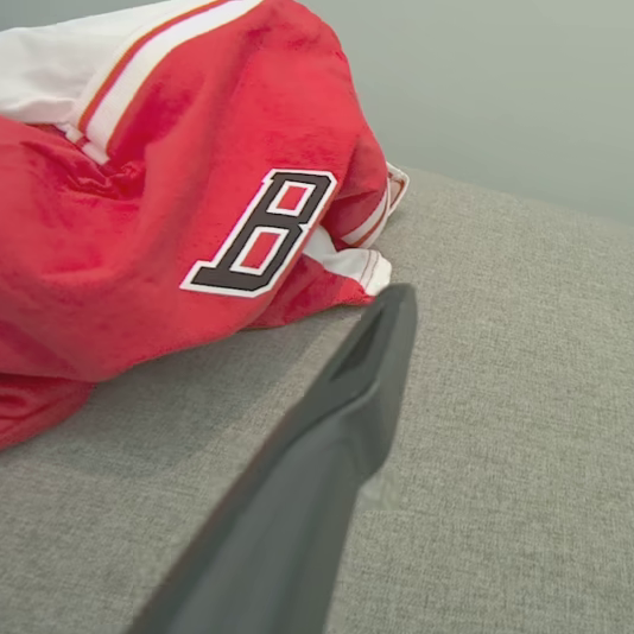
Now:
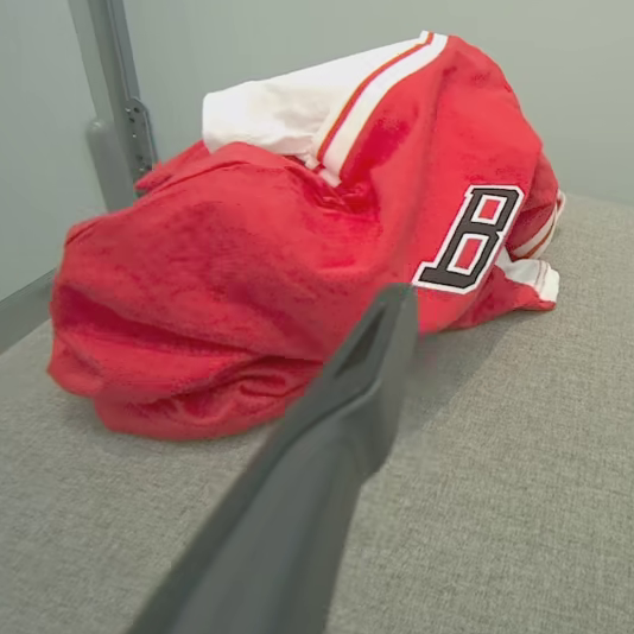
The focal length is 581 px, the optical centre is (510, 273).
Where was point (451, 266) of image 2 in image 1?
[236, 265]
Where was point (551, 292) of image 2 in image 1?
[379, 286]
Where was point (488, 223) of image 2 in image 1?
[288, 215]
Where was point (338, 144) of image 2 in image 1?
[105, 113]
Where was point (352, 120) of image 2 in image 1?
[121, 85]
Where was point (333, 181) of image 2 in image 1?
[99, 157]
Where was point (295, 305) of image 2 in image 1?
[18, 317]
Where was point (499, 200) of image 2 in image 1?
[305, 187]
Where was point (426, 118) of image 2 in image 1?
[215, 87]
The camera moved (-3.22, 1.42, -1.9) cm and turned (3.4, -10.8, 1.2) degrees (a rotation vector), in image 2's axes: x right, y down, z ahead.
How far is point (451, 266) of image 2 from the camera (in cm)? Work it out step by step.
In image 1: (236, 265)
Lens distortion: small
Without the rotation = (236, 265) rotated by (-3.4, 10.8, -1.2) degrees = (360, 303)
Disparity in x = 360 - 451 = -91 px
Pixels from centre = 360 - 510 = -150 px
Depth = (focal length * move right - pixels from centre * move ahead) / disparity = (581 * (-3.22) - (-150) * (-1.9)) / (-91) = (-1870.82 - 285) / (-91) = -2155.82 / (-91) = 23.7 cm
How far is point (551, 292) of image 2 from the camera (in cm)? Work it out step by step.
In image 1: (379, 286)
Lens distortion: small
Without the rotation = (379, 286) rotated by (-3.4, 10.8, -1.2) degrees = (491, 322)
Disparity in x = 491 - 551 = -60 px
Pixels from centre = 491 - 510 = -19 px
Depth = (focal length * move right - pixels from centre * move ahead) / disparity = (581 * (-3.22) - (-19) * (-1.9)) / (-60) = (-1870.82 - 36.1) / (-60) = -1906.92 / (-60) = 31.8 cm
